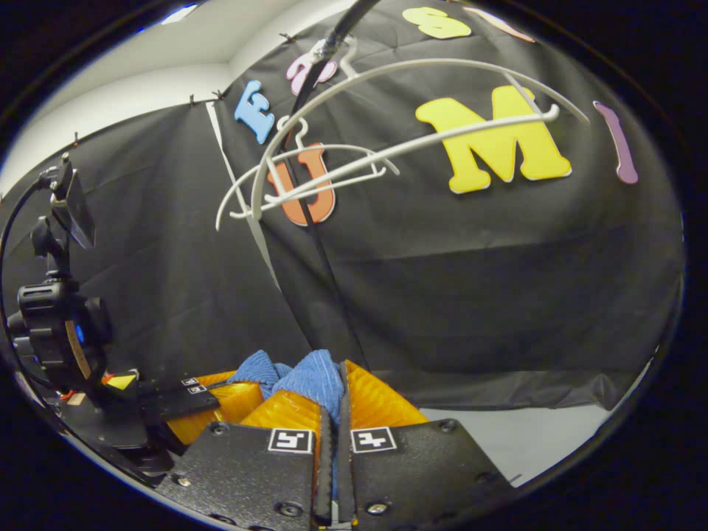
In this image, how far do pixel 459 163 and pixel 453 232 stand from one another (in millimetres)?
218

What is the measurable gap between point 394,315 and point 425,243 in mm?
331

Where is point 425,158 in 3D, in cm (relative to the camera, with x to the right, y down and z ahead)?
(20.0, -32.9, 56.3)

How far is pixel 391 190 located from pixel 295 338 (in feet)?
2.92

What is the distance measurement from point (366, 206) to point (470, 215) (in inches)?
12.56

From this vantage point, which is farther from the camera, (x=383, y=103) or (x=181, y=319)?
(x=181, y=319)

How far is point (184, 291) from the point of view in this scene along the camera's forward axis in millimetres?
795

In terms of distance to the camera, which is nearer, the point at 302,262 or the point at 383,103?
the point at 383,103

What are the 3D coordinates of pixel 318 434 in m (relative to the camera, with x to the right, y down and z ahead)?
(-0.011, 0.073, 0.067)

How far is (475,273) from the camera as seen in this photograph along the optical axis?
0.62m

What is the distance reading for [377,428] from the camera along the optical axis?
0.07 meters

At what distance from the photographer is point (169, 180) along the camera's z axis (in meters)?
0.73

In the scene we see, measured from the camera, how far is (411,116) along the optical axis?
1.710 feet

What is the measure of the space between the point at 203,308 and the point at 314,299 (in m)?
0.50

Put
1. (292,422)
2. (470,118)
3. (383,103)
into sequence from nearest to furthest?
(292,422)
(470,118)
(383,103)

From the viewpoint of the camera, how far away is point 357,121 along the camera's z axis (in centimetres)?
59.9

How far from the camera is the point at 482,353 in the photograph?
71.5 centimetres

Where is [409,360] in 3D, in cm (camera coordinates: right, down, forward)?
(24.2, 44.7, 89.7)

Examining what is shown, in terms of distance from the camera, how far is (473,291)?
64.8 cm

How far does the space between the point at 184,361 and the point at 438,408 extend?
3.803 ft

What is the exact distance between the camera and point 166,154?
693 mm

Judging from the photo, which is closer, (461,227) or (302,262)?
(461,227)

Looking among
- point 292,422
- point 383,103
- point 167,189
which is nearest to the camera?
point 292,422
